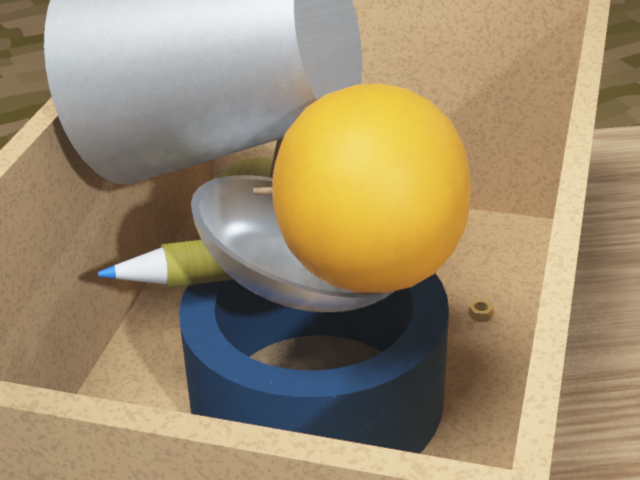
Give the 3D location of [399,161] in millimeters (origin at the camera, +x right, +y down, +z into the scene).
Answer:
(24, -24, 337)

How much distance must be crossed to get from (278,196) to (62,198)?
10.8 cm

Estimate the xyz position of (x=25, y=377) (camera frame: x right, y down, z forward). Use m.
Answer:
(-0.109, 0.051, 0.412)

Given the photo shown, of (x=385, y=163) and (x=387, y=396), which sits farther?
(x=387, y=396)

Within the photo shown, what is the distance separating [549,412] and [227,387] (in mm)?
148

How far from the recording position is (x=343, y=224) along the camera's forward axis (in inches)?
13.36

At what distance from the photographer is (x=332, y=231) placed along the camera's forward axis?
34.2 centimetres

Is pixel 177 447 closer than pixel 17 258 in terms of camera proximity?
Yes

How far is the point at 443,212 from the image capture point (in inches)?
13.60

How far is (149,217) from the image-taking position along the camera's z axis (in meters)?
0.511

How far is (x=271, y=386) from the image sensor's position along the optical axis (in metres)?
0.389

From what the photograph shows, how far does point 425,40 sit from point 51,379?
0.228m

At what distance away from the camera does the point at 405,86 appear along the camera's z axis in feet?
1.748

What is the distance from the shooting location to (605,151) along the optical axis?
0.611 m

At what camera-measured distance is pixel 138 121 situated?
392mm

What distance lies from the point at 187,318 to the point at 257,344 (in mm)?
61

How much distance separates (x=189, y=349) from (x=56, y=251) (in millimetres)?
65

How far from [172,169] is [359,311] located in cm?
10.5

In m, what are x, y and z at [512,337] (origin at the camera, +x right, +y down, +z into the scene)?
(0.083, 0.042, 0.481)

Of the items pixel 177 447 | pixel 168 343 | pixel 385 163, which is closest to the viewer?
pixel 177 447

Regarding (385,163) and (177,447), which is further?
(385,163)

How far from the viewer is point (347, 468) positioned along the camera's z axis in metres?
0.265

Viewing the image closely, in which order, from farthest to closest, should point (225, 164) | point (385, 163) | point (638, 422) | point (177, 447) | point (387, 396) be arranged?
point (225, 164)
point (638, 422)
point (387, 396)
point (385, 163)
point (177, 447)
